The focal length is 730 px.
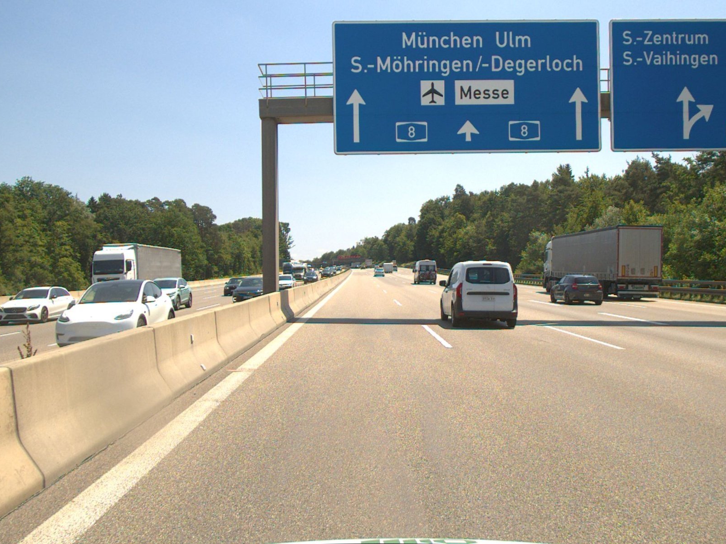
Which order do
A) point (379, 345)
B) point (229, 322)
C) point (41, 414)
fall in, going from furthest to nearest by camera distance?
point (379, 345)
point (229, 322)
point (41, 414)

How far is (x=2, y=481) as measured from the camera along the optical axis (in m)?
4.60

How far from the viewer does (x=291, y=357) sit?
12648mm

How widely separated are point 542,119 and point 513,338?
10.6 m

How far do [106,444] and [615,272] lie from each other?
1496 inches

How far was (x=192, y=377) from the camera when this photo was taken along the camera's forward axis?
9.39m

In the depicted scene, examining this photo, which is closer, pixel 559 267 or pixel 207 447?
pixel 207 447

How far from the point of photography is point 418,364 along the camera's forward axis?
38.9 feet

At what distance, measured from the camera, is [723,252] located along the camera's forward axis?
46.1 meters

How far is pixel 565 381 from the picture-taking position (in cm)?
1017

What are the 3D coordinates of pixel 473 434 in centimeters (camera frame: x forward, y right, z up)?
(679, 103, -145)

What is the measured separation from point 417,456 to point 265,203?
19471 millimetres

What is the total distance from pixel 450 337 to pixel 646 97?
12948 mm

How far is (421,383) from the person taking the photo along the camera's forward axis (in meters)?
9.89

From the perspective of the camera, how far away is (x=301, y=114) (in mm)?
24727

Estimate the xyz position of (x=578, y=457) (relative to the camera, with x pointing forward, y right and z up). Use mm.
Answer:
(6001, 1778, -1459)

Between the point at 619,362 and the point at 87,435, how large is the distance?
907 cm

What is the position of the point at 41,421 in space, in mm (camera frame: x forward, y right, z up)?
(5401, -2339, -1043)

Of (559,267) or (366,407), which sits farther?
(559,267)

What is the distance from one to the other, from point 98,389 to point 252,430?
1.44 meters

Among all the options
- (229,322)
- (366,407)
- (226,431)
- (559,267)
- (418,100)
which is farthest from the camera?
(559,267)

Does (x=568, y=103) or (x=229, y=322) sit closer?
(x=229, y=322)

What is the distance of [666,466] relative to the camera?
575 cm
